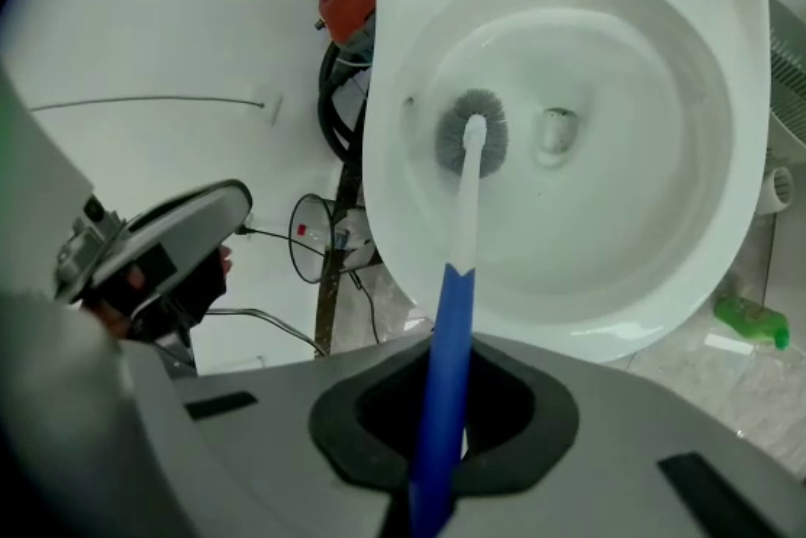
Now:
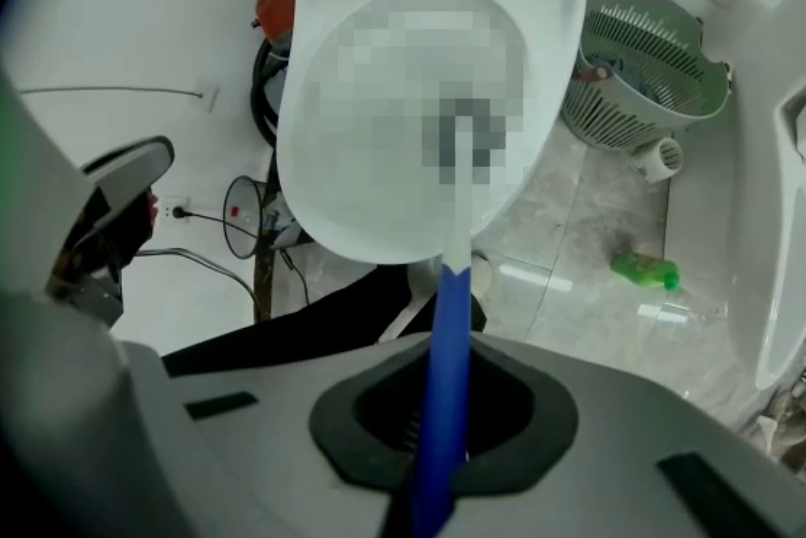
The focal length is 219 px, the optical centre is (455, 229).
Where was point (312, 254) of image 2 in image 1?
[381, 276]
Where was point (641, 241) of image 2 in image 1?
[745, 283]
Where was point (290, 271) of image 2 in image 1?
[357, 290]
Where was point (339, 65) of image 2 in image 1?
[438, 69]
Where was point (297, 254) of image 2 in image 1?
[366, 275]
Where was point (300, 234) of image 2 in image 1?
[373, 255]
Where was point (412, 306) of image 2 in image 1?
hidden
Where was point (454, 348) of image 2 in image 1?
on the gripper
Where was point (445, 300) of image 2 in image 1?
on the gripper
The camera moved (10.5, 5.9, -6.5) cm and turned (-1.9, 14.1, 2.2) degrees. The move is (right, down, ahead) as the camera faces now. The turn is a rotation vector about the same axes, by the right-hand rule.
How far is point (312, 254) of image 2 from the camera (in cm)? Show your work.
In image 1: (381, 276)
Lens distortion: too large to triangulate
Estimated depth ≈ 74.1 cm
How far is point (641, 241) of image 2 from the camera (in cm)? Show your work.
In image 1: (745, 283)
Lens distortion: too large to triangulate
Estimated depth ≈ 53.9 cm
